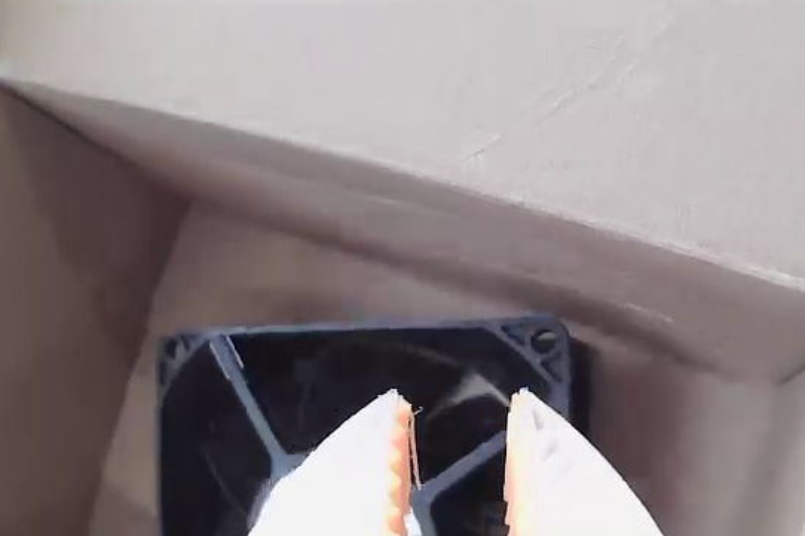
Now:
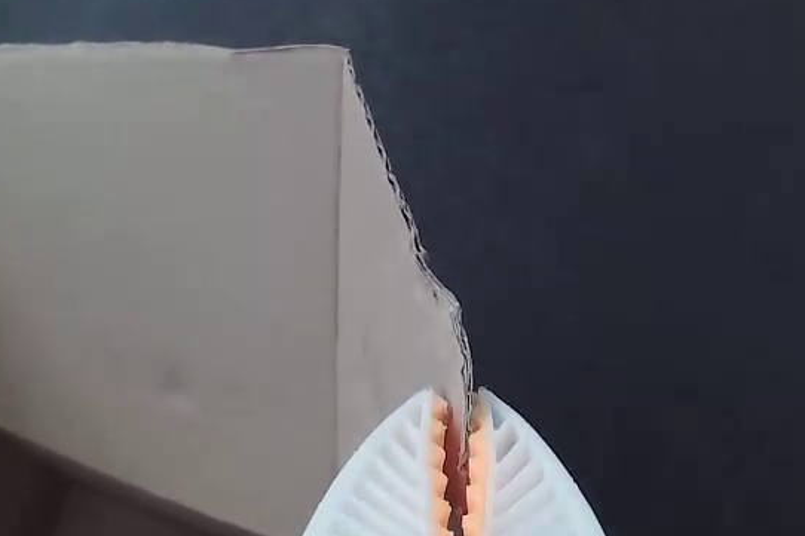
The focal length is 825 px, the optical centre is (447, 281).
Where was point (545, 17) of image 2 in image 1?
out of view
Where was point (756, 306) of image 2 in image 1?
out of view
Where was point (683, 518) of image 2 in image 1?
out of view
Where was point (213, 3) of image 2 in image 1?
out of view
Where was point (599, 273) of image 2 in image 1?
out of view
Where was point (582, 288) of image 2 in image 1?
out of view
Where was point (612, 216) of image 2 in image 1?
out of view
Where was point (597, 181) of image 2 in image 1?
out of view
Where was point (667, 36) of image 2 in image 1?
out of view
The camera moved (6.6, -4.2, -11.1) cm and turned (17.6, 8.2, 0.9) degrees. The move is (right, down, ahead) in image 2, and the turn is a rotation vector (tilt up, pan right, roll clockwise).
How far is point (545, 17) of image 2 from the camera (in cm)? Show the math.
Match in image 1: out of view, so can't triangulate
Depth ≈ 42.9 cm
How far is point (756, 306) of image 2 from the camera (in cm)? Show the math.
Match in image 1: out of view, so can't triangulate
Depth ≈ 31.7 cm
